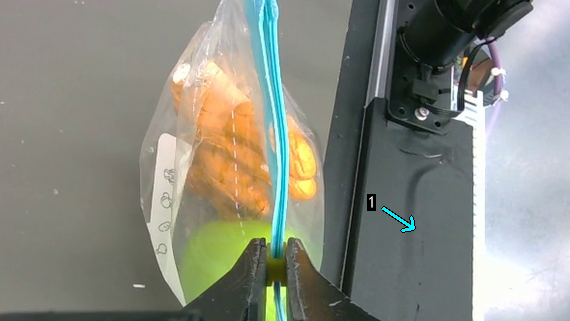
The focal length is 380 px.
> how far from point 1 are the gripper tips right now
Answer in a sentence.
Point 1 is 22.3 centimetres away.
